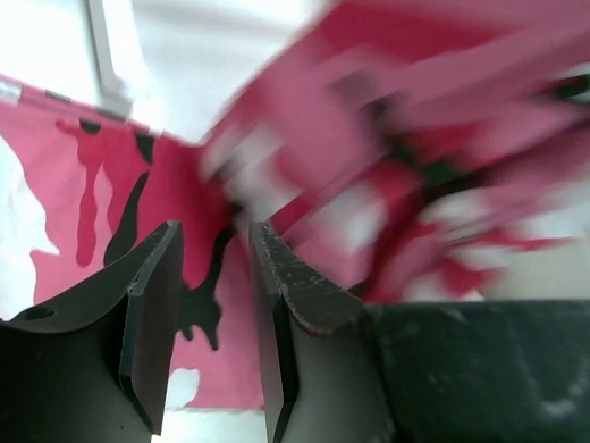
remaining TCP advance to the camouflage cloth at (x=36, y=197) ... 3.6 inches
